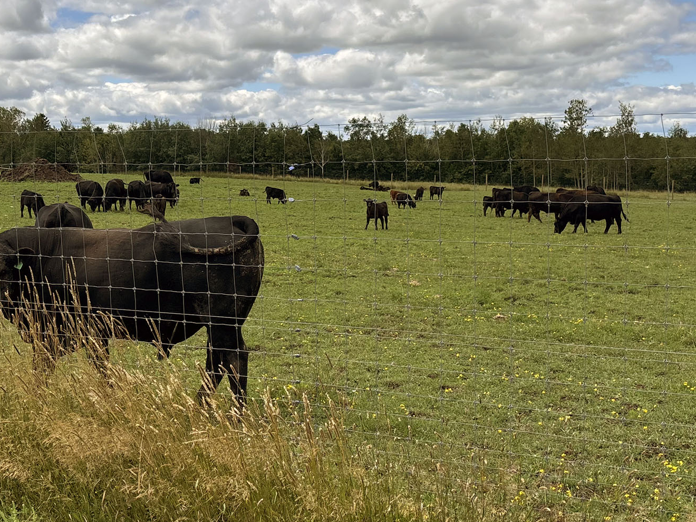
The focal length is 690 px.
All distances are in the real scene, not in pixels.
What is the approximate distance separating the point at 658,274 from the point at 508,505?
15034mm

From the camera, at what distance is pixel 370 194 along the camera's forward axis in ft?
125

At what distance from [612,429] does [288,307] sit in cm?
663

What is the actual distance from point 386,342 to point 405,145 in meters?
4.61

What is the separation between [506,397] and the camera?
7.85 meters

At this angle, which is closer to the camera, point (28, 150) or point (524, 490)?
point (524, 490)

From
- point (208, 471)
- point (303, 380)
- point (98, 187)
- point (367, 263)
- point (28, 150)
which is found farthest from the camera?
point (98, 187)

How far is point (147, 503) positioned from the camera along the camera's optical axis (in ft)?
11.8

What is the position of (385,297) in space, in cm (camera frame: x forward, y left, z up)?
(1379, -73, -71)

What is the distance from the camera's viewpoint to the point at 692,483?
5.82 m

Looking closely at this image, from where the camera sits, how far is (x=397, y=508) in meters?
3.44

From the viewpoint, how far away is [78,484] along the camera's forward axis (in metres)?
3.86

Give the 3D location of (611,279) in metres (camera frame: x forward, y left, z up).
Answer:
(16.00, -5.94, -0.41)

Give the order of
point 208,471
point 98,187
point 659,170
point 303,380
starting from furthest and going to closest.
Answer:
point 98,187 → point 659,170 → point 303,380 → point 208,471

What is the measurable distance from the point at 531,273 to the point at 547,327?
19.9ft

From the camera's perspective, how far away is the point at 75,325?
6.29m

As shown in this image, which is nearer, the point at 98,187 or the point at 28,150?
the point at 28,150

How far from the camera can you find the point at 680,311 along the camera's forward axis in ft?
42.4

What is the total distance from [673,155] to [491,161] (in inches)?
52.2

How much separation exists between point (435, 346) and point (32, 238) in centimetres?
576

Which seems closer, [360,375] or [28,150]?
[28,150]

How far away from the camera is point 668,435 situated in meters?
6.91

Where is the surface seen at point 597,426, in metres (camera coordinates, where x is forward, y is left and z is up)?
(7.08, -2.47, -1.64)
